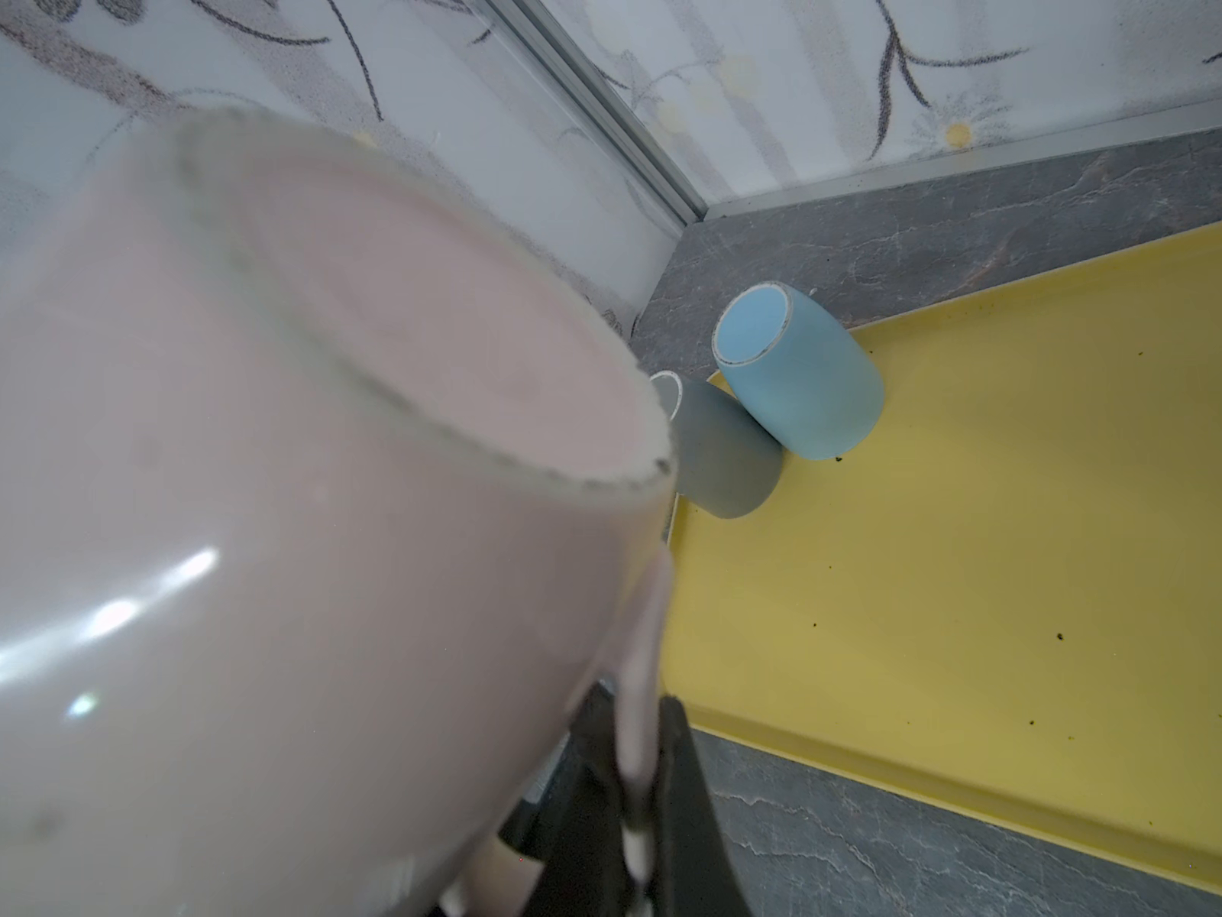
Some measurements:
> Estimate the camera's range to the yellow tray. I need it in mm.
253 mm
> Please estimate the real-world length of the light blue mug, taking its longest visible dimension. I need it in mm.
122 mm
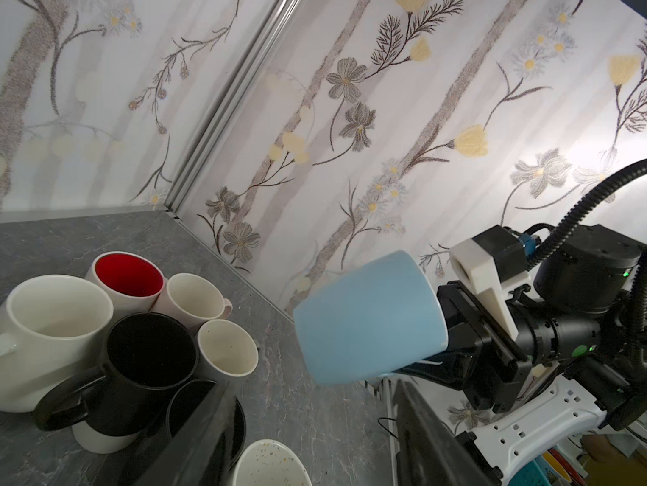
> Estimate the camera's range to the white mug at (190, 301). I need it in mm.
397 mm
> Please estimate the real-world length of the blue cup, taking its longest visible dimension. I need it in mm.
105 mm
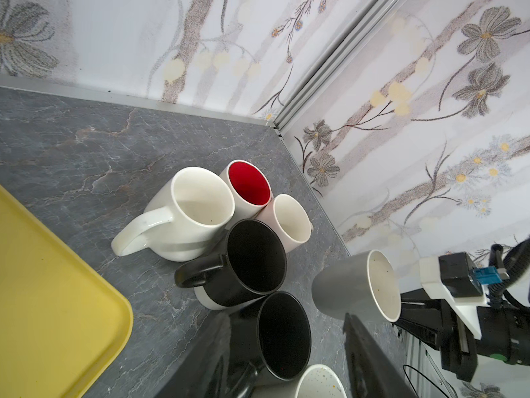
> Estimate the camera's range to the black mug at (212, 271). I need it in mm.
237 mm
